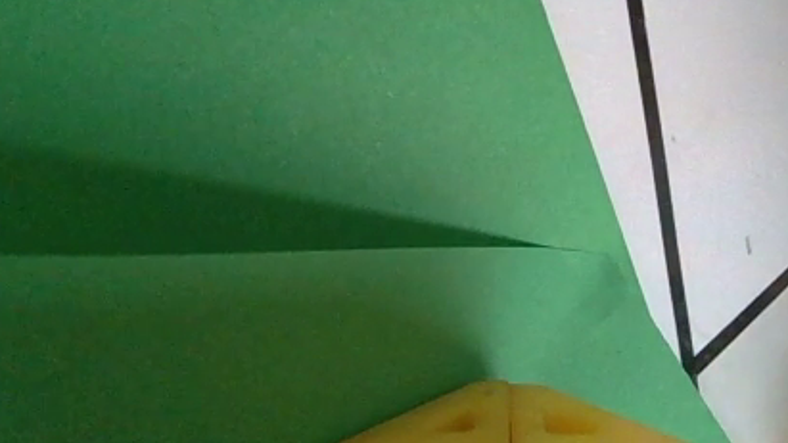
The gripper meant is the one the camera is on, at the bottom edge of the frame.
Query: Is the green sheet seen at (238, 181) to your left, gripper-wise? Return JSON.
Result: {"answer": true}
